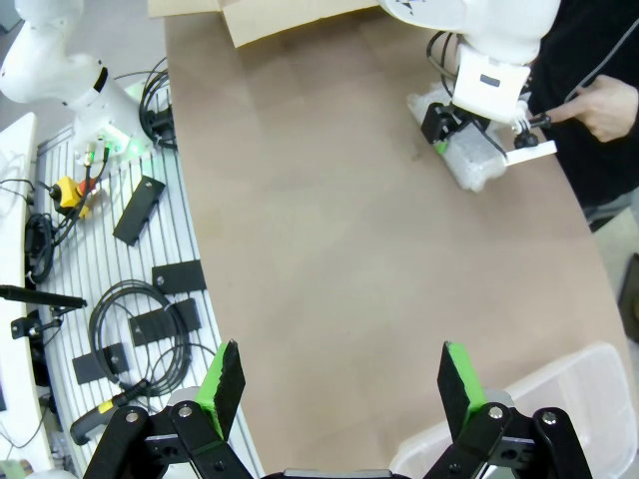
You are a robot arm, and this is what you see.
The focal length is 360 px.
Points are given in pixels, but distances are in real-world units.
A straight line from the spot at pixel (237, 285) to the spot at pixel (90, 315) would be 42.4 centimeters long.
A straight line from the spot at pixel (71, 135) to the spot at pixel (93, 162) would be 21.9 centimeters long.
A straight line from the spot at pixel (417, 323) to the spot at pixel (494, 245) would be 16.0 centimeters long.
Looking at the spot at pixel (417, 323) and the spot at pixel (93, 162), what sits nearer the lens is the spot at pixel (417, 323).
